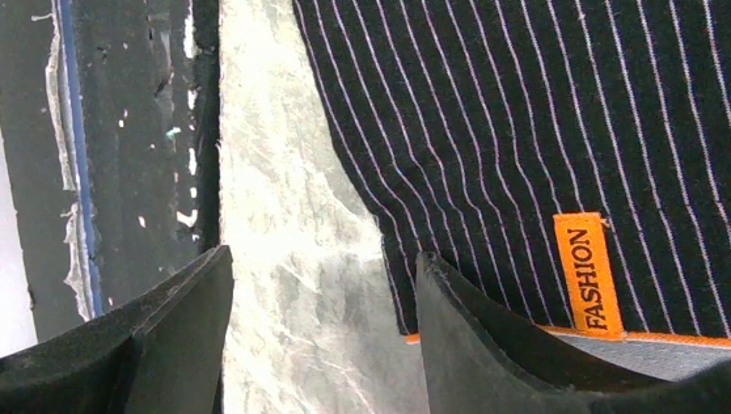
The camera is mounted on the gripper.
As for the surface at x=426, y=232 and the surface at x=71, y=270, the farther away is the surface at x=71, y=270.
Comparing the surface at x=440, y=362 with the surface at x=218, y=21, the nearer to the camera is the surface at x=440, y=362.
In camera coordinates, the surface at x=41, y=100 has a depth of 216 mm.
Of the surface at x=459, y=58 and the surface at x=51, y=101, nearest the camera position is the surface at x=459, y=58.
